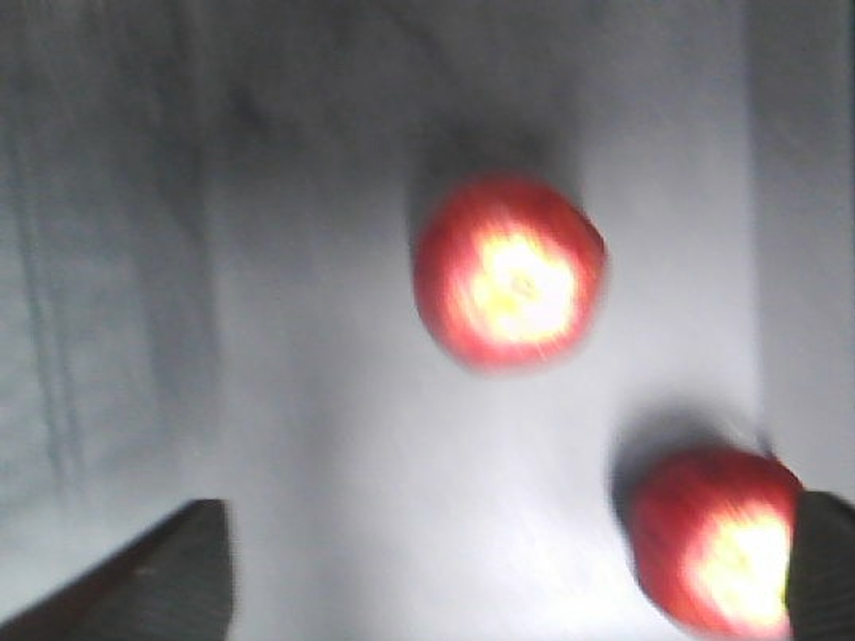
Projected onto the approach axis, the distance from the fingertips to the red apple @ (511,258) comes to 157 mm.
